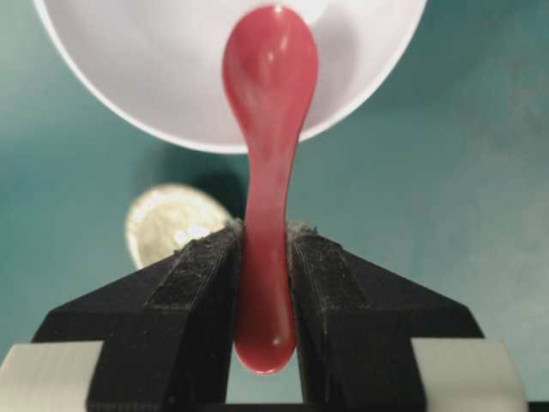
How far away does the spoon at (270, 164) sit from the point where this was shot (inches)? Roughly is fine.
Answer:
7 in.
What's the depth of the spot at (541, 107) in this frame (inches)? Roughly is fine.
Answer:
10 in.
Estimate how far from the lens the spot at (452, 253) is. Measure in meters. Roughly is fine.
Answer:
0.30 m.
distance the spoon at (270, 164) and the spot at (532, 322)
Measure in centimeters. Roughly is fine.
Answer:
21 cm.
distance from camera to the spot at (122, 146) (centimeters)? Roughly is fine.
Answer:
31 cm.
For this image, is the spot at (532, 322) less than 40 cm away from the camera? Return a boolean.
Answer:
True
